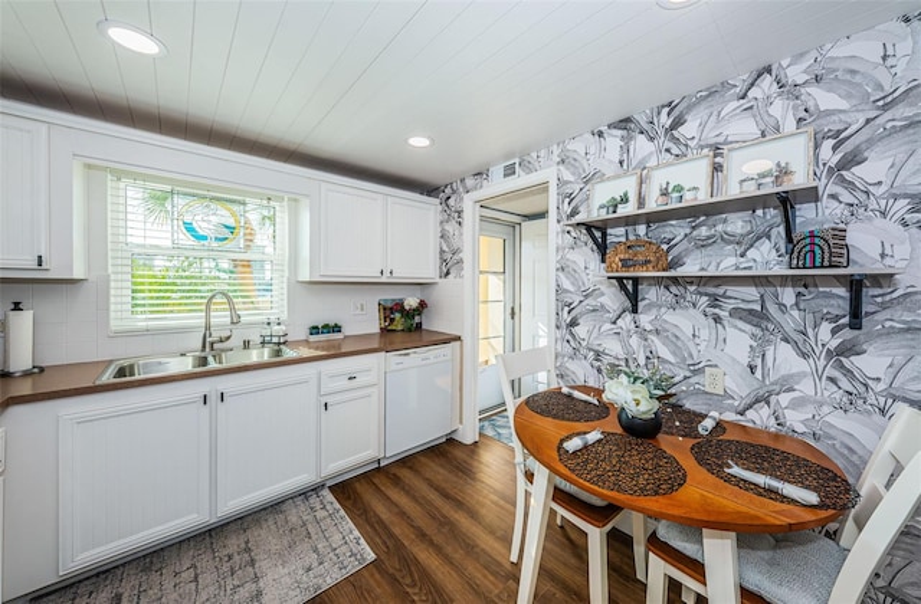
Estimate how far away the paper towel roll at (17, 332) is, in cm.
165.9
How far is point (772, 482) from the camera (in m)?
0.970
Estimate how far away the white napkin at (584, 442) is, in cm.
125.3
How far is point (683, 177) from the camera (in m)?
1.684
